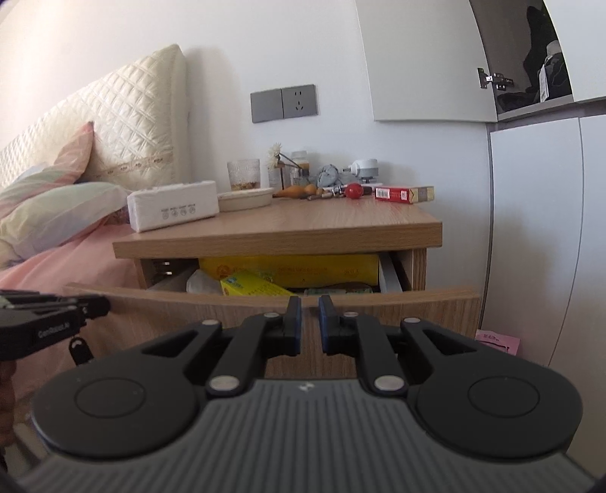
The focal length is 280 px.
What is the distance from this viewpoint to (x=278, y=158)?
2.035 feet

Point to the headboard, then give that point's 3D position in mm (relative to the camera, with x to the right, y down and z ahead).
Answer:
(125, 126), at (-477, -284, 586)

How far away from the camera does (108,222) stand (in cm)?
47.8

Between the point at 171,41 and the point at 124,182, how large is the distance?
469 millimetres

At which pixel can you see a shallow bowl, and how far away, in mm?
[245, 198], 476 mm

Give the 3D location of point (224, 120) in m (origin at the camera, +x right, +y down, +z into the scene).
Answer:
(-0.225, -0.307, 0.693)

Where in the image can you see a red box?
[404,193]

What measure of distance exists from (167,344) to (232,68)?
777 millimetres

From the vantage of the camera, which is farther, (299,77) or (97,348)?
(299,77)

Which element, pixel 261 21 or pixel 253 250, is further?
pixel 261 21

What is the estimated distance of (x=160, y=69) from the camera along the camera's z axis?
22.69 inches

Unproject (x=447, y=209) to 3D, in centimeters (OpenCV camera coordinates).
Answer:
(36.6, -6.5, 67.7)

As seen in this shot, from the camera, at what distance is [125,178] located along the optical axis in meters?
0.60

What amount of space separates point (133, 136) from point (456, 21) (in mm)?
909

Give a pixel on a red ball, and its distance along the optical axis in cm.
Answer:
(355, 190), 47.6 cm

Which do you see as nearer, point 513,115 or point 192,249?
point 192,249

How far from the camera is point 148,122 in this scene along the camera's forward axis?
584 mm

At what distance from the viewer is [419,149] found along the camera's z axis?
65.1 centimetres

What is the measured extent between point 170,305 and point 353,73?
0.68 m

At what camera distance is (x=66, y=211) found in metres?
0.36

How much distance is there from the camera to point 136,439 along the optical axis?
0.109 feet

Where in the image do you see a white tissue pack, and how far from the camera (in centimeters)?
[173,209], 37.1 centimeters

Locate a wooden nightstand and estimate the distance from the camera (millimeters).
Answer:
[341, 224], 272 millimeters
